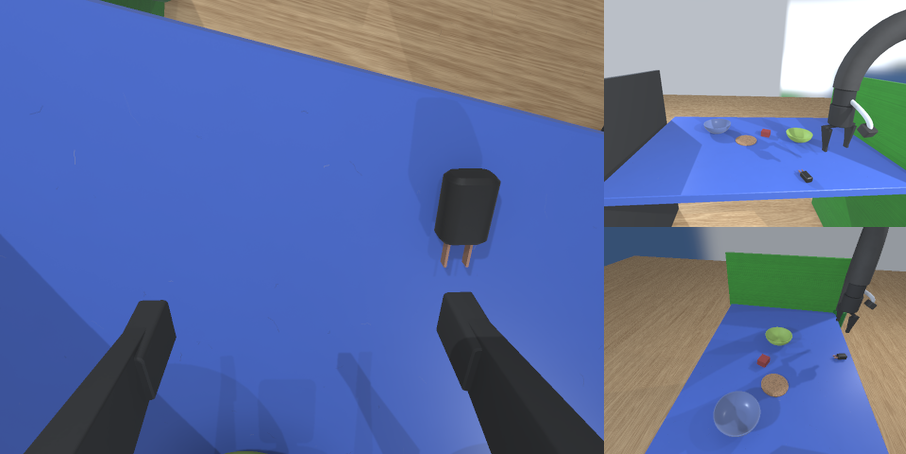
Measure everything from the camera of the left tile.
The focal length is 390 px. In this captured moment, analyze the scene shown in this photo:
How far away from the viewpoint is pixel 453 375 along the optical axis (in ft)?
0.934

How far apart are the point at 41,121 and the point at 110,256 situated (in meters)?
0.083

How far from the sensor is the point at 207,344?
0.883 ft

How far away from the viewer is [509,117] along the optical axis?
0.653 feet

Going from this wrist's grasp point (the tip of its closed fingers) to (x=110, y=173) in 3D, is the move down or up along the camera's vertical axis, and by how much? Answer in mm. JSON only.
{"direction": "up", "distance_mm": 56}

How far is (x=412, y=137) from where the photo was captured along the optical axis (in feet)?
0.667

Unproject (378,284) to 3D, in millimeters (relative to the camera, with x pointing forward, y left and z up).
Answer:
(247, -49, -37)

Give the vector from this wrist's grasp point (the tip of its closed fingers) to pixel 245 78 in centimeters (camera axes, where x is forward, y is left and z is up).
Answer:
(7.3, 2.9, 9.9)

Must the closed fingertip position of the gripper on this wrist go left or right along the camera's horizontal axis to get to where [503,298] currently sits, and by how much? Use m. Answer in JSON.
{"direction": "right", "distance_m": 0.130}

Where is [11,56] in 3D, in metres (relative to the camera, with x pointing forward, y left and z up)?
(0.184, 0.138, 0.081)

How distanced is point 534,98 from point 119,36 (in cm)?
104.8

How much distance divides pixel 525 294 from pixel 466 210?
9.4 centimetres

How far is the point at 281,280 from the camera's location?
245 mm

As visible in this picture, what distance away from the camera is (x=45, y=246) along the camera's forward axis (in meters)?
0.232

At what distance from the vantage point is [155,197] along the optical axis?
0.716 ft

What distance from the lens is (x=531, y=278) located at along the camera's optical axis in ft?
0.805

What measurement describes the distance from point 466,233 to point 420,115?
67 millimetres

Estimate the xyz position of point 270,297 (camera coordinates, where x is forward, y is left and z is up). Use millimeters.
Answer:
(251, 20, -45)

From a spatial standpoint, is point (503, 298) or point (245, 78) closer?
point (245, 78)

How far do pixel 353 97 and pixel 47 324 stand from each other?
0.244 m

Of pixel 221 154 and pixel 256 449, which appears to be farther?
pixel 256 449

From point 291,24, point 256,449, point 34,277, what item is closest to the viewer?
point 34,277

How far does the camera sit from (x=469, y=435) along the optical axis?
316mm

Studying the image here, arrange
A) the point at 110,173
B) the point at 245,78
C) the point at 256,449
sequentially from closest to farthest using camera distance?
the point at 245,78 < the point at 110,173 < the point at 256,449

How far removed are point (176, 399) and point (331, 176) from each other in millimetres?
210

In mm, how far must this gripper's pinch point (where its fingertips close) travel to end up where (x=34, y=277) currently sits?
211
